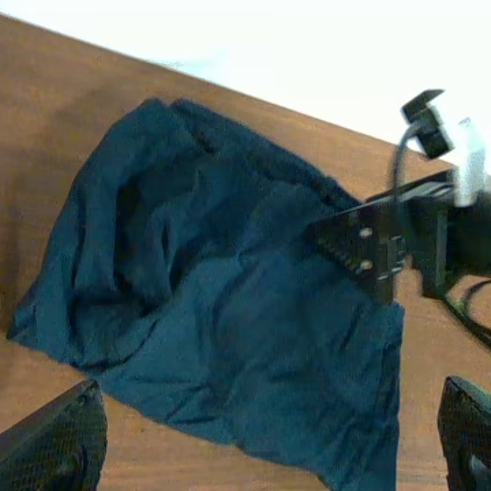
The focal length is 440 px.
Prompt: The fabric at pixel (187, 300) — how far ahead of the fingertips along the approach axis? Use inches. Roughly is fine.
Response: 7 inches

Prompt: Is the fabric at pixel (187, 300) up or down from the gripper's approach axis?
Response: down

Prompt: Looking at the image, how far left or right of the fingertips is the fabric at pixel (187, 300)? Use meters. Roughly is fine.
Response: left: 0.06 meters

